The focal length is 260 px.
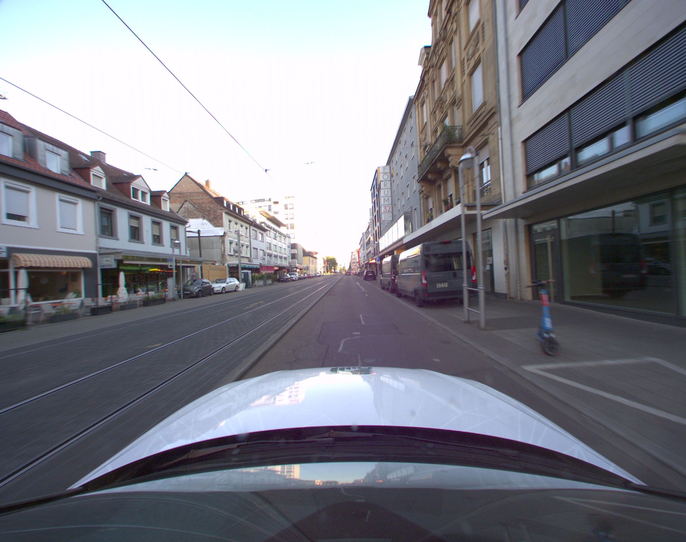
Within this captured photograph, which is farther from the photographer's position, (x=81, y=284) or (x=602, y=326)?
(x=81, y=284)

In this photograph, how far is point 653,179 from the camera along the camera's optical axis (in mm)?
5510

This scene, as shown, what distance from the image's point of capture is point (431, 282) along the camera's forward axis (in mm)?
9403

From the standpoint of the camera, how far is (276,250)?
61.4 metres

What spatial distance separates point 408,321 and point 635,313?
5267 mm

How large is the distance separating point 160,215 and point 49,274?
830 centimetres

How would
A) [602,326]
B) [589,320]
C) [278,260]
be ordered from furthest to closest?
[278,260]
[589,320]
[602,326]

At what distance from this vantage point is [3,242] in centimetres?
1232

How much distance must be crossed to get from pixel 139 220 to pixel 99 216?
3.32 metres

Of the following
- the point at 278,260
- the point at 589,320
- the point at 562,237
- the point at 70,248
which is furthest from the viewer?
the point at 278,260

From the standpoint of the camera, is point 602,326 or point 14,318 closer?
point 602,326

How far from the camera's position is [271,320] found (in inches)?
313

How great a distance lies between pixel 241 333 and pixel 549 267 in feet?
36.0

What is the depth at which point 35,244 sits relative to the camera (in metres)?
13.5

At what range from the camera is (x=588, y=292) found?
9572mm

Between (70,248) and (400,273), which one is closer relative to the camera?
(400,273)

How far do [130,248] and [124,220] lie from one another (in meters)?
2.09

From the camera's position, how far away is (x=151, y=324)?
843 cm

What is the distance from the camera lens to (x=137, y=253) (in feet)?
59.2

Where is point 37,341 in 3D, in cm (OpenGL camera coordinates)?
(-795, -183, -659)

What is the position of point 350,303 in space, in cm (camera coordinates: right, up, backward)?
(11, -157, -1203)

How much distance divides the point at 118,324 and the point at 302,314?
5.96m

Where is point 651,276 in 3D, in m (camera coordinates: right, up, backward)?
(11.56, -0.28, -9.78)
